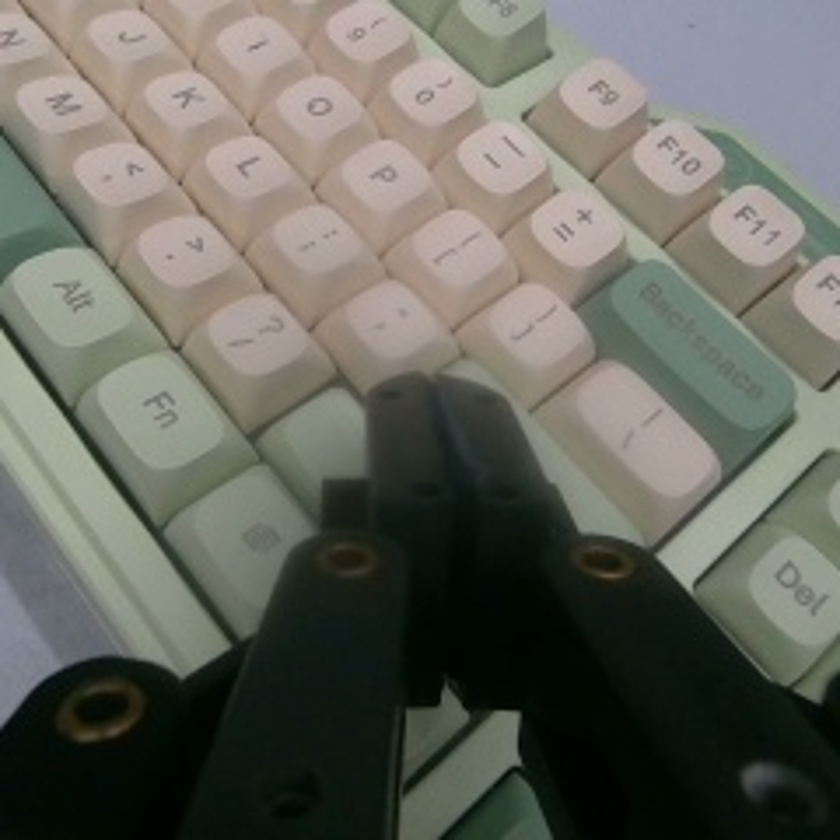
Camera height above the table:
0.13 meters
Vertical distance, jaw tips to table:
0.03 meters
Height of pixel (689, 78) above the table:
0.00 meters
